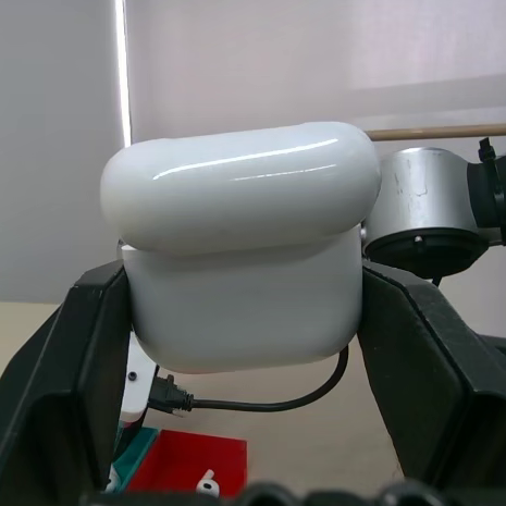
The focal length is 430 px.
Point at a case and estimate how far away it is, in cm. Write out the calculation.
Location: (241, 250)
Opposite edges: (234, 133), (259, 367)
Size in the image = sqrt((259 - 234)^2 + (367 - 133)^2) = 235 px
Actual size ≈ 5.0 cm
Depth = focal length * actual size / size in the image = 430 * 5.0 / 235 = 9.1 cm
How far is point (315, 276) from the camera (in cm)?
8.6
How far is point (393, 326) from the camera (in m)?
0.079
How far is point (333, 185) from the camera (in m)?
0.073
